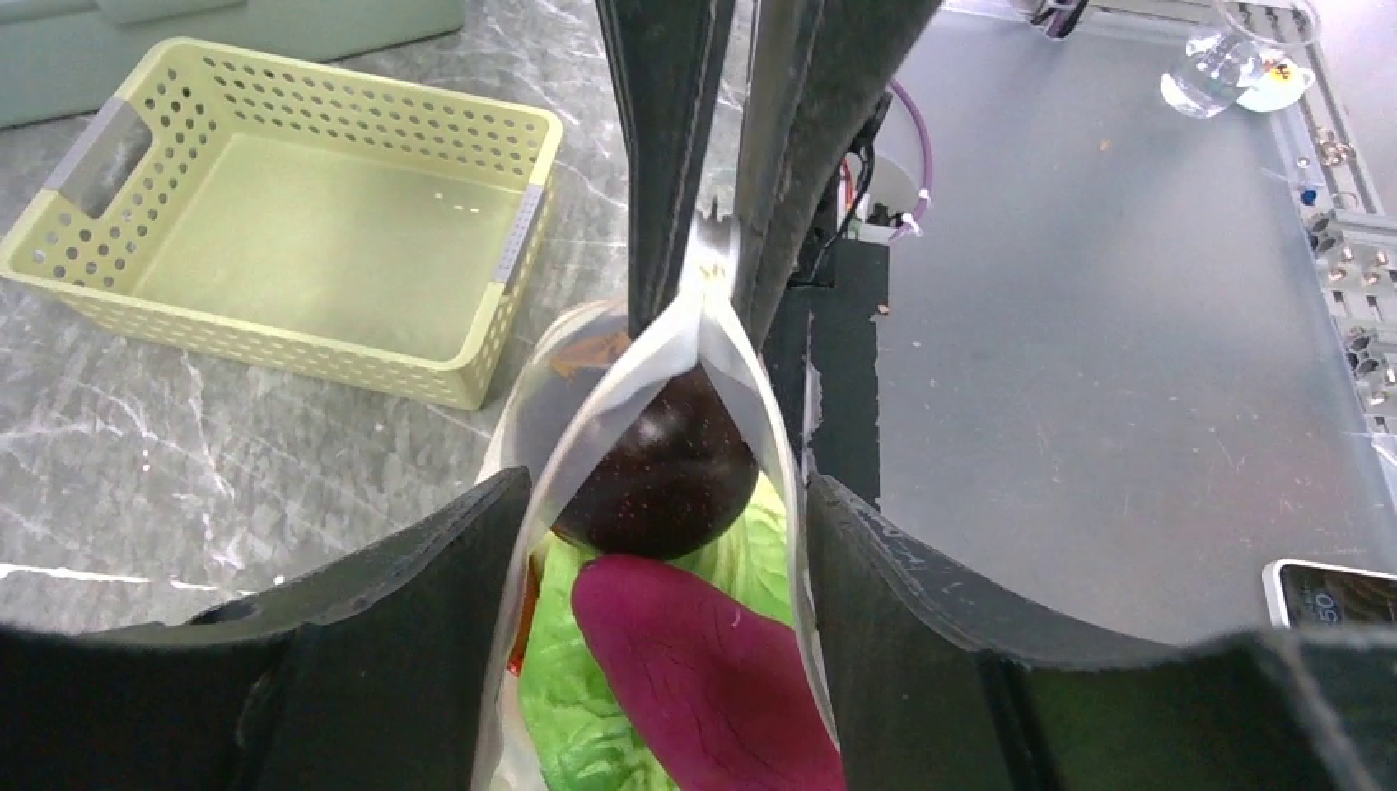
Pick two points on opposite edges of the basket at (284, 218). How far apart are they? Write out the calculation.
Physical span ≈ 21.8 cm
Opposite edges: (245, 362), (309, 62)
Span in pixels = √((309 − 245)² + (362 − 62)²) = 307 px
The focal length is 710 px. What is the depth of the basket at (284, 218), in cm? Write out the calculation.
Depth = focal length × physical span ÷ span in pixels = 710 × 21.8 ÷ 307 = 50.4 cm
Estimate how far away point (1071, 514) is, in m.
0.49
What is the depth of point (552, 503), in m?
0.15
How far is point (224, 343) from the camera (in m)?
0.45
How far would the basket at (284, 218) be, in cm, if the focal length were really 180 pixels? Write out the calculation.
Depth = focal length × physical span ÷ span in pixels = 180 × 21.8 ÷ 307 = 12.8 cm
